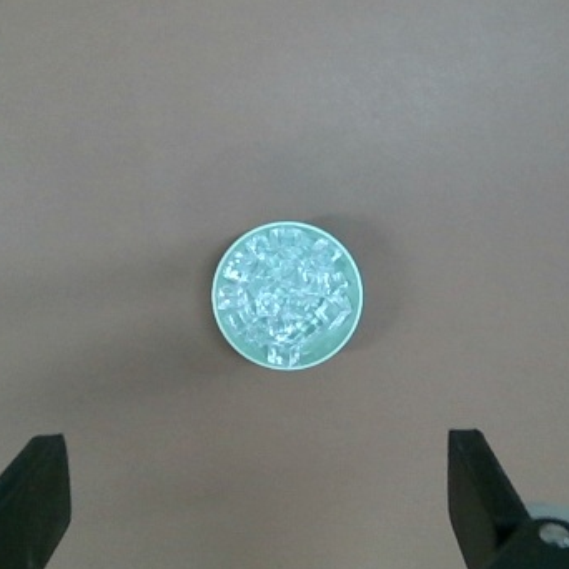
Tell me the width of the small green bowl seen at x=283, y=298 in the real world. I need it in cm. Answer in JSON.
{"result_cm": 13.6}
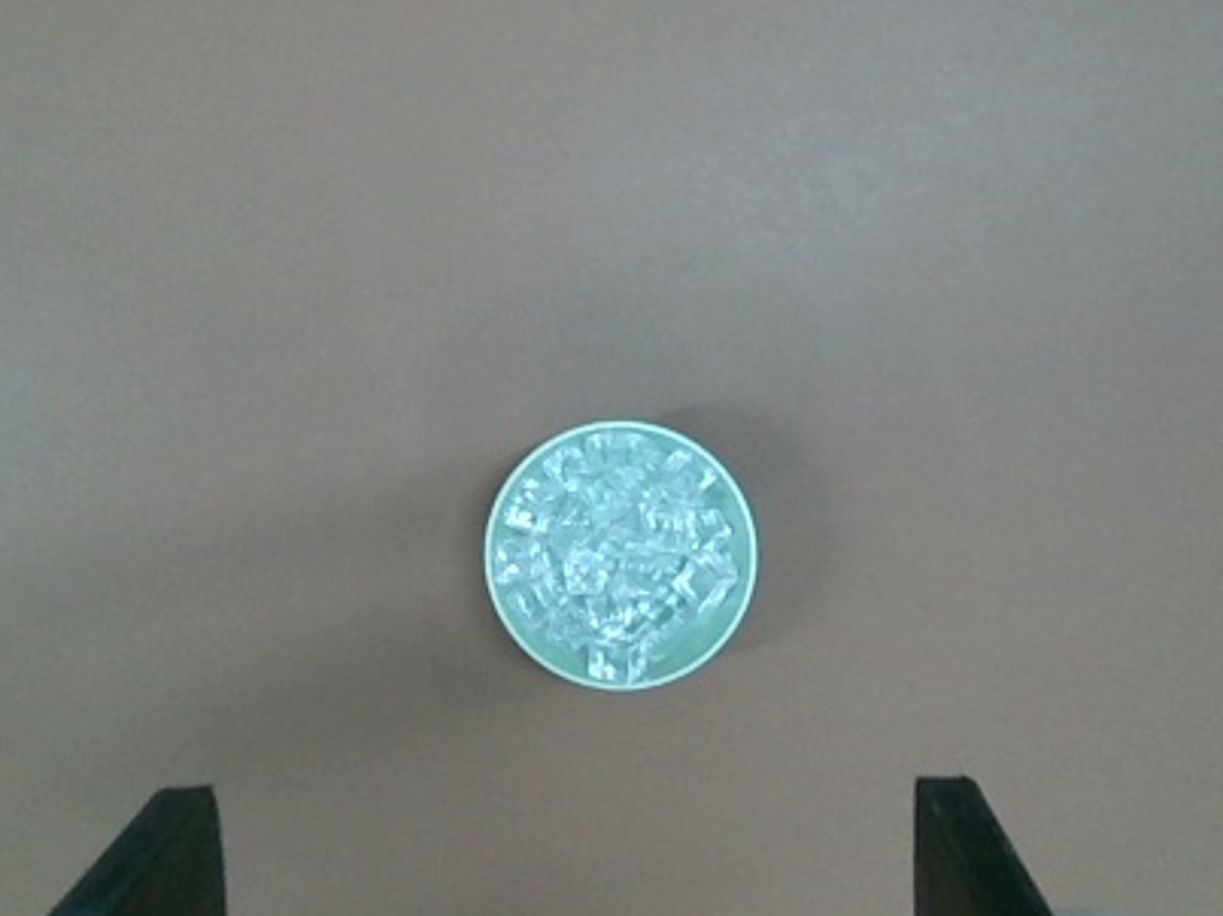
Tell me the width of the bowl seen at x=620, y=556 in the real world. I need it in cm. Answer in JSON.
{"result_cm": 13.7}
